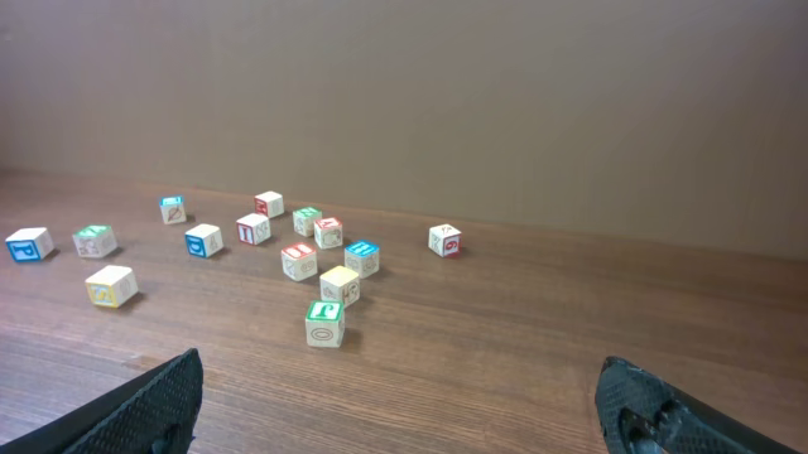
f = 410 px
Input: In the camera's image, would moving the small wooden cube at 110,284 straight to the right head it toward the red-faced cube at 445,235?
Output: Yes
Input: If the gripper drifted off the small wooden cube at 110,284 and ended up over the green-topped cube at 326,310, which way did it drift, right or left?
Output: Right
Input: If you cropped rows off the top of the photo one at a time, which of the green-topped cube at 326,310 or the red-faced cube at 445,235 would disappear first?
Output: The red-faced cube
